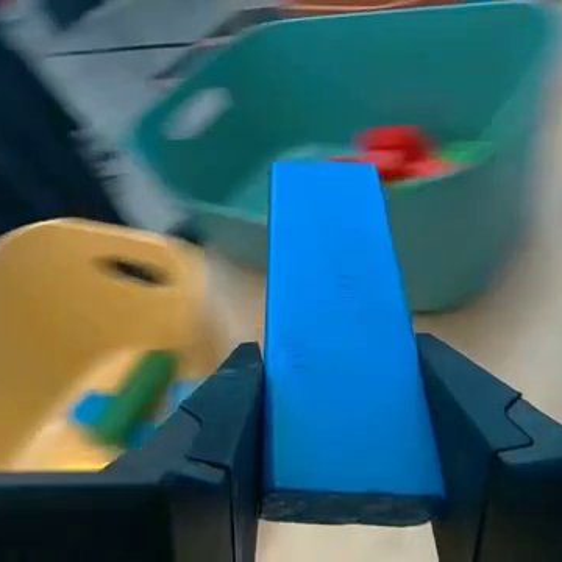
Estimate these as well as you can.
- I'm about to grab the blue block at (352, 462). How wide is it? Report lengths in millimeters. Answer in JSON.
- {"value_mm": 28}
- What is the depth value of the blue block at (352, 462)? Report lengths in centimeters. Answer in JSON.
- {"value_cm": 7.8}
